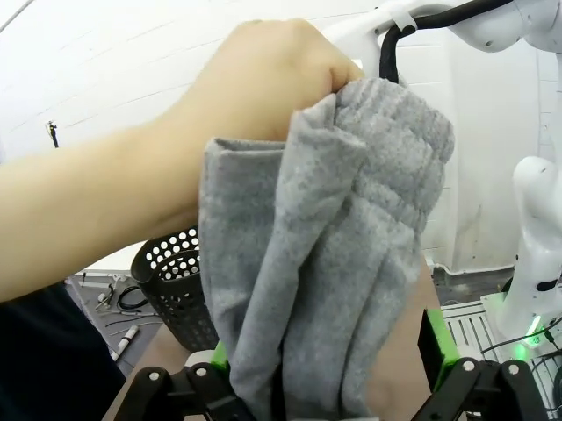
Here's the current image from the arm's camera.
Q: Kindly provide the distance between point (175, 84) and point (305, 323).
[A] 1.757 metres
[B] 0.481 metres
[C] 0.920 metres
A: A
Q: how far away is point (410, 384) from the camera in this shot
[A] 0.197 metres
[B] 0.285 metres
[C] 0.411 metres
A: C
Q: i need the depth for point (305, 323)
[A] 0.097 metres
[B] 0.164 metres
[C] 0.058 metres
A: A
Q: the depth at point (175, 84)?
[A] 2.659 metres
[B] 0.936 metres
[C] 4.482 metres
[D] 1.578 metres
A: D
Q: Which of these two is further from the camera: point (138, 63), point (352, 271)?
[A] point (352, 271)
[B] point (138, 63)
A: B
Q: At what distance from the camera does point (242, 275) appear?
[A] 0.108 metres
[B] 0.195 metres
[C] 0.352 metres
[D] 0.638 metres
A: A
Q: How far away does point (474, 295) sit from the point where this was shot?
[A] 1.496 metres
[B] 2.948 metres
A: A
